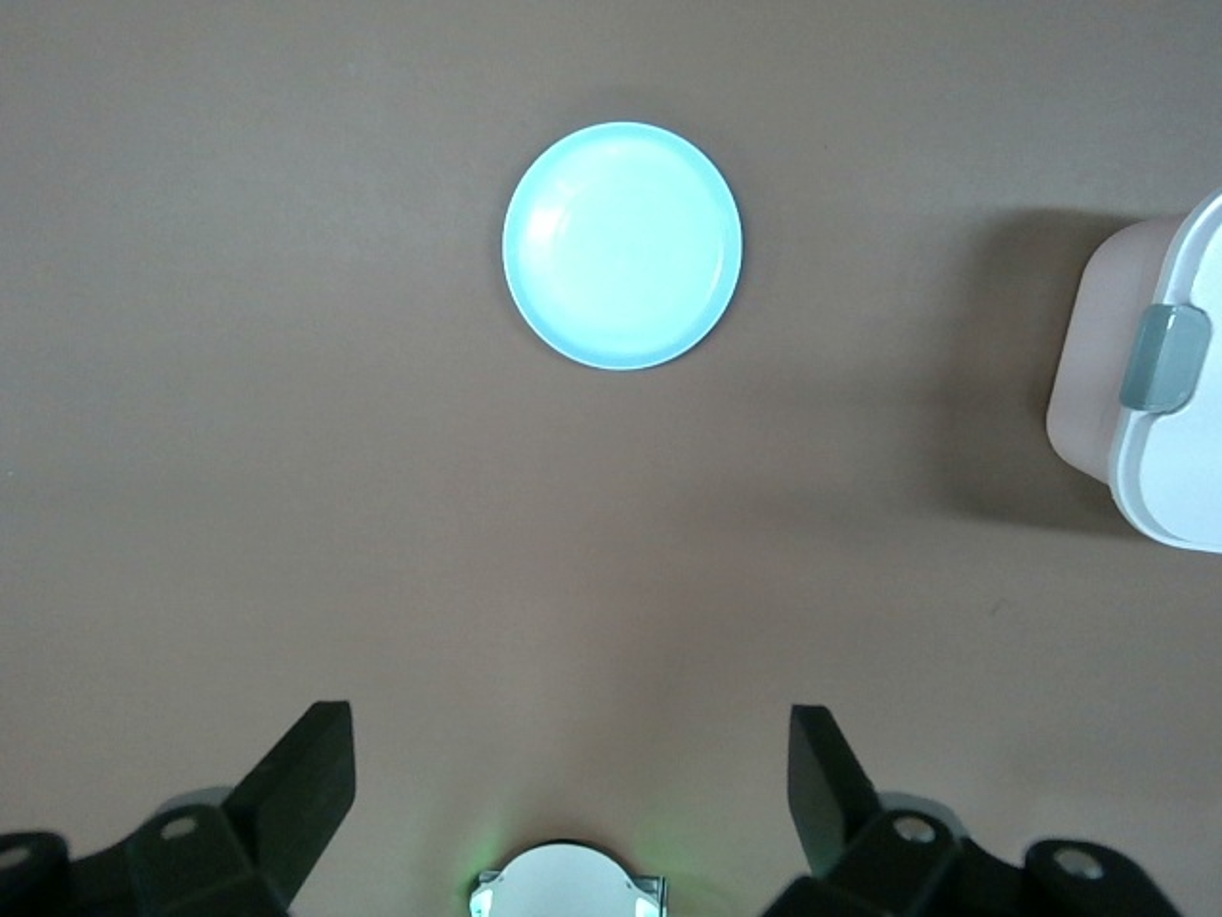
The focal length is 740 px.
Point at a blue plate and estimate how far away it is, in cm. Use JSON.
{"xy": [621, 220], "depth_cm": 57.9}
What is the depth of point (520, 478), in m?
0.638
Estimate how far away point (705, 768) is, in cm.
70.3
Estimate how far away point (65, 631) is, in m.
0.685
